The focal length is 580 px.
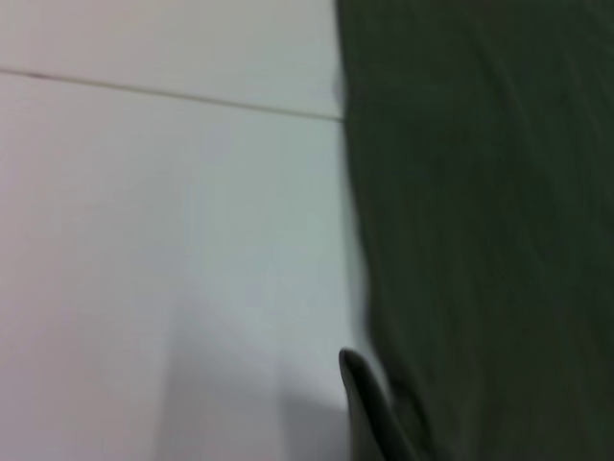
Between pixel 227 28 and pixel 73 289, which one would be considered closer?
pixel 73 289

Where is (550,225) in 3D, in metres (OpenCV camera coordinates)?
(0.155, -0.006, 0.367)

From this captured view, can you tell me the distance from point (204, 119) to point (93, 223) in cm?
9.2

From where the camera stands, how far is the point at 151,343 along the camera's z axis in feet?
0.880

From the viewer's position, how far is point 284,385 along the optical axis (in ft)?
0.904

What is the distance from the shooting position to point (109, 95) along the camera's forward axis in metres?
0.330

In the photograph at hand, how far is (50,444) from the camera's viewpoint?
0.780 ft

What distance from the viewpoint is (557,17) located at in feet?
1.574

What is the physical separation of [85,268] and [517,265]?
238 mm

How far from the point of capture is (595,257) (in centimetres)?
36.3

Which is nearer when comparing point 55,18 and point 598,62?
point 55,18

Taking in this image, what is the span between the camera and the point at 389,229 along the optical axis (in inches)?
13.05

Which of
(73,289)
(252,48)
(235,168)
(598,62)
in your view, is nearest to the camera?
(73,289)

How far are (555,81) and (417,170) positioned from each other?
159mm

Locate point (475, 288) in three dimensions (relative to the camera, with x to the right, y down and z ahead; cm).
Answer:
(9.8, 3.0, 32.8)

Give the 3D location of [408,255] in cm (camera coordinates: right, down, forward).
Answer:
(6.0, 1.2, 32.5)

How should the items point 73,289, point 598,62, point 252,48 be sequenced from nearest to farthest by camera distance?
point 73,289 < point 252,48 < point 598,62

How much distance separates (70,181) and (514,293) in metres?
0.248

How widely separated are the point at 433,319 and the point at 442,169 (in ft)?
0.346

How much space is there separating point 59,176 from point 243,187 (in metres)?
0.094

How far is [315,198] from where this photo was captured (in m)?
0.334

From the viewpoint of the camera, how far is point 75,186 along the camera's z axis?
29.7 cm

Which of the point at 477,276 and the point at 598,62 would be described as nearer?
the point at 477,276
